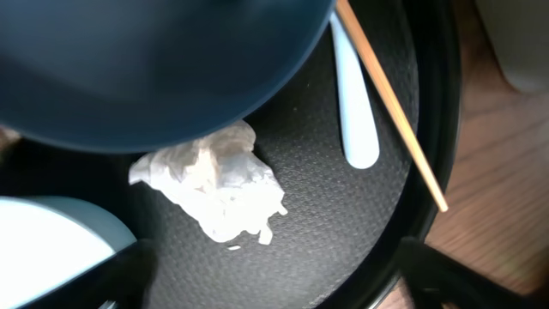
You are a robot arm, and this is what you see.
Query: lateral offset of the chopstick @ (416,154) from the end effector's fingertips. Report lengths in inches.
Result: right: 3.3
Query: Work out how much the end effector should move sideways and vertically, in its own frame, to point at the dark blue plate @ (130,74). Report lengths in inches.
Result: left: 3.3, up: 1.7
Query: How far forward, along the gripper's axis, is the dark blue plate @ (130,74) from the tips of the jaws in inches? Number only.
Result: 3.6
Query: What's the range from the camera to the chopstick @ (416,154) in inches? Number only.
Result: 6.5
